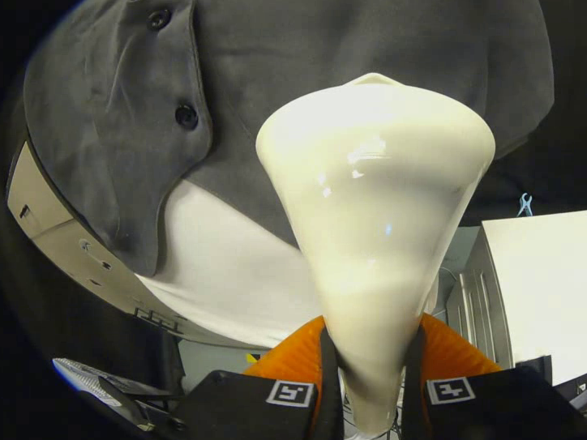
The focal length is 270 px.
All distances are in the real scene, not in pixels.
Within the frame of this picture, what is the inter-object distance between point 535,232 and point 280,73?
0.541 metres

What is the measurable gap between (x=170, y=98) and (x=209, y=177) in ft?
0.202

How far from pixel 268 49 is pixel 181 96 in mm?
56

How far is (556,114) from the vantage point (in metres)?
0.457

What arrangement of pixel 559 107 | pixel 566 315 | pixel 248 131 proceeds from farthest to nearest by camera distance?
pixel 559 107, pixel 566 315, pixel 248 131

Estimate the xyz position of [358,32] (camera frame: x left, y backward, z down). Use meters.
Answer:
(-0.021, -0.089, -0.098)

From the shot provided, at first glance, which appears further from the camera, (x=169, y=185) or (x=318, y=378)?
(x=169, y=185)

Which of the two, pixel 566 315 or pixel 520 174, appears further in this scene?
pixel 520 174

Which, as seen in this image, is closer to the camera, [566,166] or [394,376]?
[394,376]

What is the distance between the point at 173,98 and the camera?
4.89 inches

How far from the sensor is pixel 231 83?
0.118 metres

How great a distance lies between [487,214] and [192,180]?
1.021m

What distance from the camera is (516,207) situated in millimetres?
774

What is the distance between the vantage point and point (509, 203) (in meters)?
0.785

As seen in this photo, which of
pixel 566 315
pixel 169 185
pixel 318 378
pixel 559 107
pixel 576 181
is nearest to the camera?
pixel 318 378

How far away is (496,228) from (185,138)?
51.9 cm

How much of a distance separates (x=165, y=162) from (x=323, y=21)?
5.06 inches

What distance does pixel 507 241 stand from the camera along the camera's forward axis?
1.216ft

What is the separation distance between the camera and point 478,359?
69 millimetres

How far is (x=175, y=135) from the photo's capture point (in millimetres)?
141

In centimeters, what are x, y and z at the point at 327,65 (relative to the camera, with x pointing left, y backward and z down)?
(-1.0, -10.7, -8.4)

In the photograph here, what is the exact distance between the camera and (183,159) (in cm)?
15.2

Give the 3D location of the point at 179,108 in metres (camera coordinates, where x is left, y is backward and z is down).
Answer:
(0.069, -0.128, -0.067)
